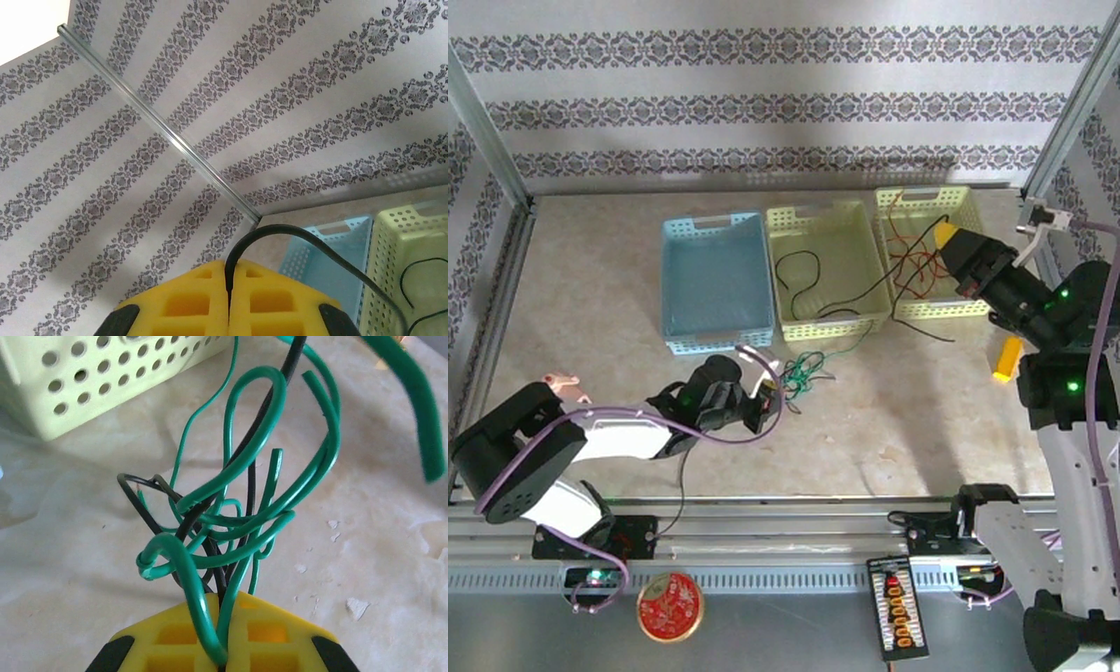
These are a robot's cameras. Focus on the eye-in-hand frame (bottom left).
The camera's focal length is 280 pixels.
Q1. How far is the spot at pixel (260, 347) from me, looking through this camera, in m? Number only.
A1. 0.282

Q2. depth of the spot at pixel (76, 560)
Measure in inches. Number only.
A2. 5.5

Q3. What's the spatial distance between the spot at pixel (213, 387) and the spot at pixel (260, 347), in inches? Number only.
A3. 3.7

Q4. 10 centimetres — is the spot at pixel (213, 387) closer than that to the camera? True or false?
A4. false

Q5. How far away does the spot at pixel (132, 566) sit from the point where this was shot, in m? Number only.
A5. 0.145

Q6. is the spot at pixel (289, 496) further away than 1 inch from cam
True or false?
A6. true

